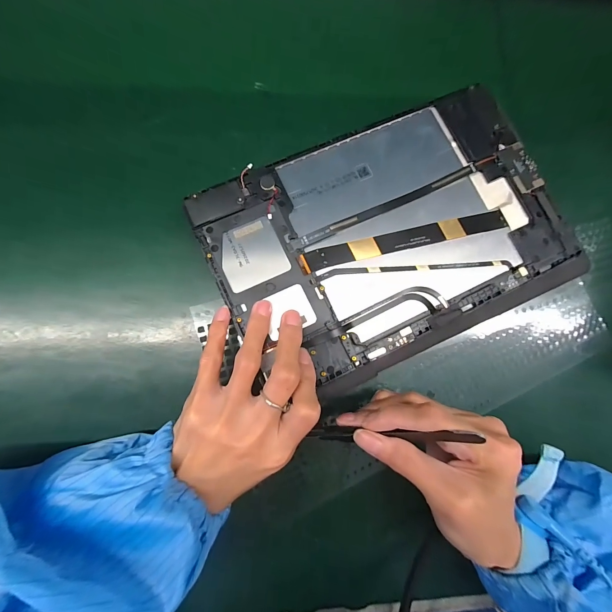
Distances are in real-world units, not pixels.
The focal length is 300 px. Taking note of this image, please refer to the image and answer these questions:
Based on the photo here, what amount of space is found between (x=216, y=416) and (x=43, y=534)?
0.338ft

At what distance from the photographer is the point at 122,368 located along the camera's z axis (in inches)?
8.15

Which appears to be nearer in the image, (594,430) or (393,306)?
(393,306)

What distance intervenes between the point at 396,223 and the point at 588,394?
21.6cm

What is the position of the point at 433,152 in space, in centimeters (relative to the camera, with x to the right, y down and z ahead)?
(9.4, -11.3, 22.0)

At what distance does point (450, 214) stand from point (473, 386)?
0.131 meters

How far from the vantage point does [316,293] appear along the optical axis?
196 mm

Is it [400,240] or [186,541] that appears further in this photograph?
[400,240]

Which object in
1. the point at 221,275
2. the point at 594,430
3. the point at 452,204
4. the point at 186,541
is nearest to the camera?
the point at 186,541

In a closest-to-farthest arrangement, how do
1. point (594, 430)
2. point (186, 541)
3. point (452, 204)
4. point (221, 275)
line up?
point (186, 541), point (221, 275), point (452, 204), point (594, 430)

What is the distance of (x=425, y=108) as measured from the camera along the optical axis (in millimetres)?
223

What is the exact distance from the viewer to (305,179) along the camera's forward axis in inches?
8.21

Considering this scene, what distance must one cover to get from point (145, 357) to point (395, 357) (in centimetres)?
17.1

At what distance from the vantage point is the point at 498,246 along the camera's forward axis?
21.2 centimetres

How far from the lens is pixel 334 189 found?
20.9cm

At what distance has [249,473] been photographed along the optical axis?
0.166 m

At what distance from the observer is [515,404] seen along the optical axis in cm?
23.2

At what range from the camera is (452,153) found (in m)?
0.220

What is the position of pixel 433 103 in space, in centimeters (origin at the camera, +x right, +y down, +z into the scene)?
(9.5, -15.1, 22.4)

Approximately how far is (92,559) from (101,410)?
0.274 feet

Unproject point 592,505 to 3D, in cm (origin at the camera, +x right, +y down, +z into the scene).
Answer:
(16.4, 11.4, 17.1)

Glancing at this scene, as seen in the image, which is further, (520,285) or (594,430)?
(594,430)

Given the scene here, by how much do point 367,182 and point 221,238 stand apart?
0.358 ft
